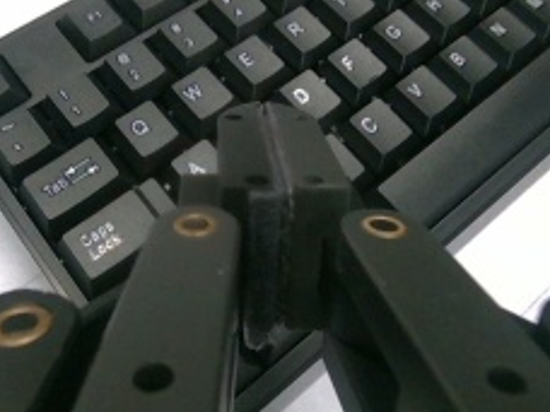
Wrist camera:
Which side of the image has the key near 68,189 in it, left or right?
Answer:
left
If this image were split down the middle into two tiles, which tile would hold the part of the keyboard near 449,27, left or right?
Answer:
right
